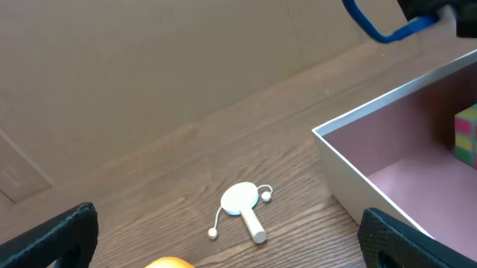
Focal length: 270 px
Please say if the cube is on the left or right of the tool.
right
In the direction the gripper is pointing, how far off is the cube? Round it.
14 cm
